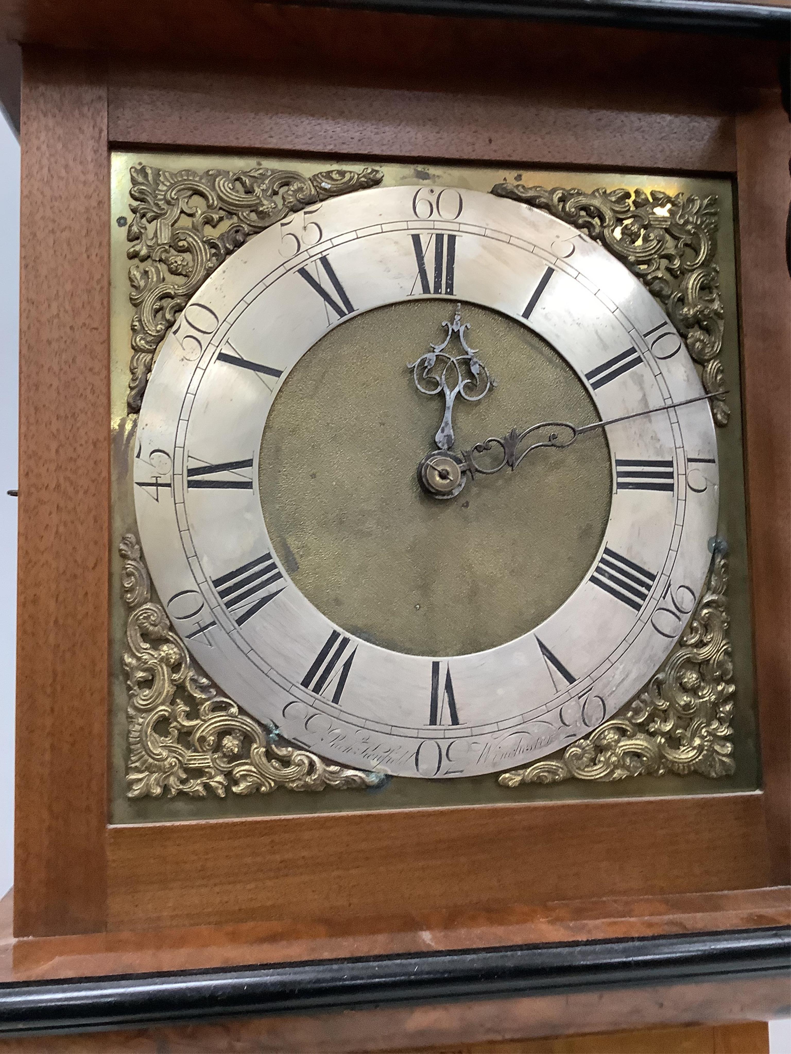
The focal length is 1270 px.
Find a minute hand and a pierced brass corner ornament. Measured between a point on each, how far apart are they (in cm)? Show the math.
Minute hand: at (554, 436), depth ≈ 59.5 cm
Pierced brass corner ornament: at (199, 718), depth ≈ 56.1 cm
Offset across the image ≈ 20.4 cm
Depth offset = 59.5 − 56.1 = 3.4 cm
Straight-line distance = √(offset across the image² + depth offset²) = √(20.4² + 3.4²) = 20.7 cm
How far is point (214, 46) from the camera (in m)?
0.57
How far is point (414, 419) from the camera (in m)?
0.59
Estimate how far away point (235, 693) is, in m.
0.56
